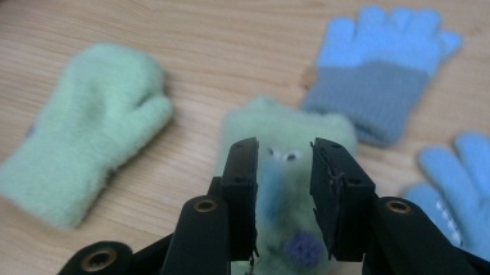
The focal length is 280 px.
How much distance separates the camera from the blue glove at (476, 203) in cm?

The depth is 13.3 centimetres.

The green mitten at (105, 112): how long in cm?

Maybe 10.6 centimetres.

